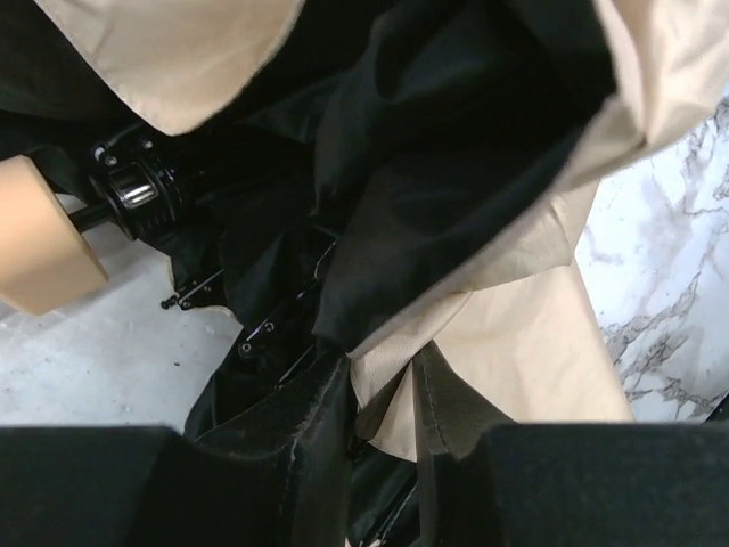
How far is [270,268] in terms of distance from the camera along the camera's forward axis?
0.561 feet

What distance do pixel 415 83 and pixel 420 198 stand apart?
2.1cm

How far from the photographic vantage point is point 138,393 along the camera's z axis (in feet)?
0.603

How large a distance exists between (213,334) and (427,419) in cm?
13.0

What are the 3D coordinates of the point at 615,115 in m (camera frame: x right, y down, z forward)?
(0.031, -0.020, 0.059)

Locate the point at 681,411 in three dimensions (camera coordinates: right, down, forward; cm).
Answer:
(19.5, 8.5, 28.3)

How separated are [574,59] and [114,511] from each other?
6.6cm

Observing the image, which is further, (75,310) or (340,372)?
(75,310)

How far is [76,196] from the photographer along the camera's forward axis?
6.59 inches

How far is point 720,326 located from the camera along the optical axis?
0.297 metres

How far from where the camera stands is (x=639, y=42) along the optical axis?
0.058 metres

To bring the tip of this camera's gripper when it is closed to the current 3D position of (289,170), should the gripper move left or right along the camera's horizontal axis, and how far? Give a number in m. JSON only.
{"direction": "left", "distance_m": 0.033}

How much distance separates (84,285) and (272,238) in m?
0.059

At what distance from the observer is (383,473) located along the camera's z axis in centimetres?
21.3

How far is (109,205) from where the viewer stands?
0.155m

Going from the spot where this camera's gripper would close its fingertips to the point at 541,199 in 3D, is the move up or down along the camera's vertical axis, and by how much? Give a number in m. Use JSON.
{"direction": "up", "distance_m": 0.031}

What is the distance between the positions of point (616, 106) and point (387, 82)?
40mm

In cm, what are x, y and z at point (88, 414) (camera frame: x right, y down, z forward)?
(-9.5, 4.9, 17.8)

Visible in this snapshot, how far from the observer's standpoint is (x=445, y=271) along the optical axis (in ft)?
0.290

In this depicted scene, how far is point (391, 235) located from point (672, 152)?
266 millimetres

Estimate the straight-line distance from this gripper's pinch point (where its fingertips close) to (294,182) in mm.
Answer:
71

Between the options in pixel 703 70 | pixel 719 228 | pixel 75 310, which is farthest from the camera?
pixel 719 228

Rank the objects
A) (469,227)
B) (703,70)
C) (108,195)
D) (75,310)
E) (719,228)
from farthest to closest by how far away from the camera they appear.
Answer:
1. (719,228)
2. (75,310)
3. (108,195)
4. (469,227)
5. (703,70)

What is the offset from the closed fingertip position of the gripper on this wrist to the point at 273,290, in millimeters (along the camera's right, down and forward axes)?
(-37, -15, 22)

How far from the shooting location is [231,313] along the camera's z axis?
0.634 ft

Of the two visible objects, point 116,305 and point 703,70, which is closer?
point 703,70
